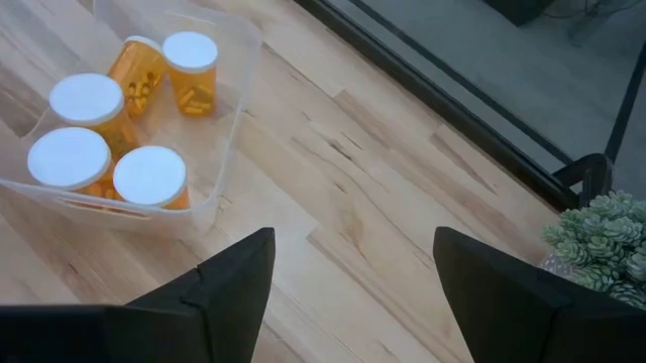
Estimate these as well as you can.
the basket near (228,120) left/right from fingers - Left: 11.0 centimetres
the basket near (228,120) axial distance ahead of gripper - 24.5 centimetres
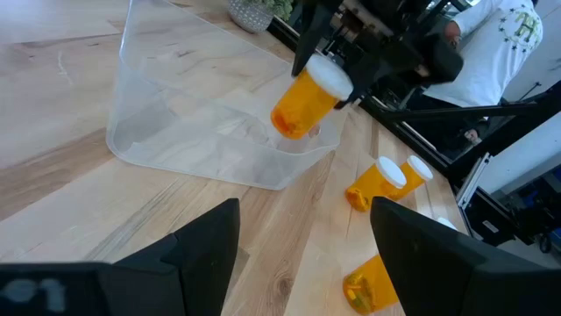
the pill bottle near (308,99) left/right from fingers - Right: 1.1 centimetres
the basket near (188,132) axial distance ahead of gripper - 10.9 centimetres
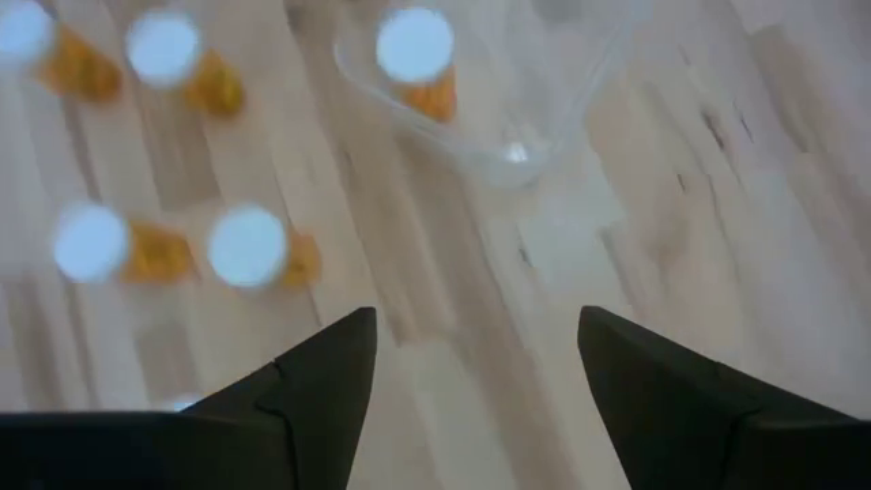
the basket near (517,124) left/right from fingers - Right: 4.6 centimetres
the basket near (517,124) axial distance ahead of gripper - 22.8 centimetres
